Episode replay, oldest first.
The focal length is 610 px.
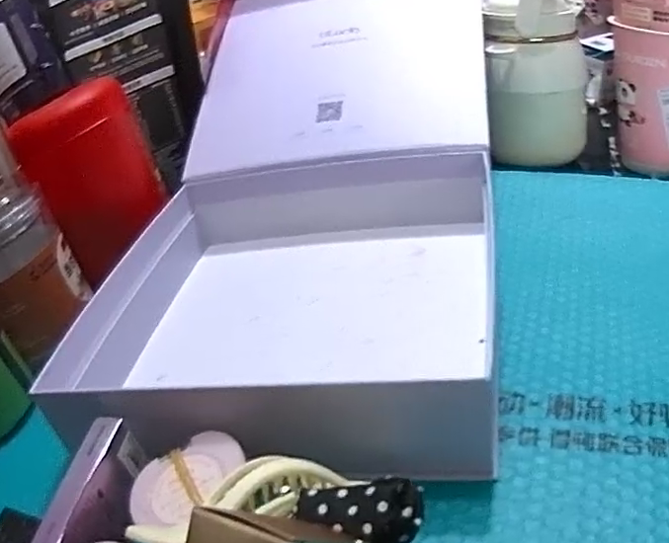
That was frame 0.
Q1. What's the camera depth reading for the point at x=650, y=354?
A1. ~28.3 centimeters

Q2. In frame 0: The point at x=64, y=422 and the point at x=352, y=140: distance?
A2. ~26.0 centimeters

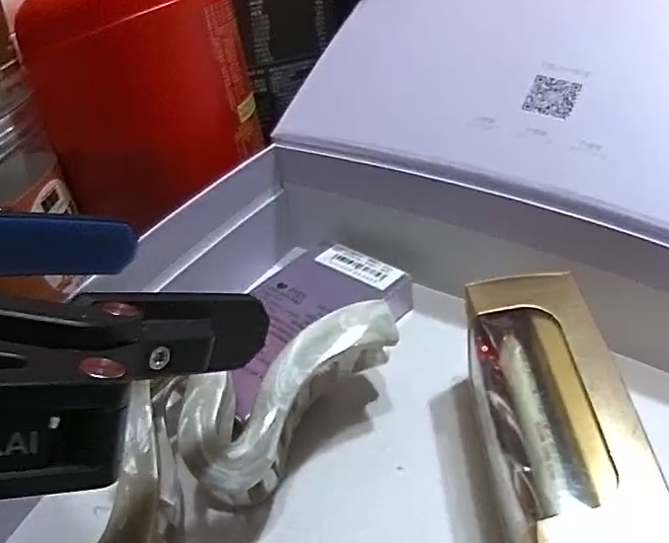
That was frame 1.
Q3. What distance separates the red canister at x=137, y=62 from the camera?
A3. ~23.7 centimeters

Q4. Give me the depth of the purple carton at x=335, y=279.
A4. ~24.5 centimeters

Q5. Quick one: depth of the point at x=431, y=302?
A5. ~24.7 centimeters

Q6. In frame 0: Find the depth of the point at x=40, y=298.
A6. ~37.5 centimeters

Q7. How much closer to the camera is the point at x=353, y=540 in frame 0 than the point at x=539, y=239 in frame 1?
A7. 4.4 centimeters

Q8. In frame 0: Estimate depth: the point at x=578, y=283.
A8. ~34.4 centimeters

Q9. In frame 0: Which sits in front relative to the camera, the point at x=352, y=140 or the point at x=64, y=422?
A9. the point at x=64, y=422

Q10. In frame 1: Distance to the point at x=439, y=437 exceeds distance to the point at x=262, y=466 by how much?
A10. ~3.5 centimeters

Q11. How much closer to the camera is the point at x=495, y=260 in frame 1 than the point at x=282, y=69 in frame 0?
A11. 24.7 centimeters

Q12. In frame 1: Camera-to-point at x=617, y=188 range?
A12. ~19.1 centimeters

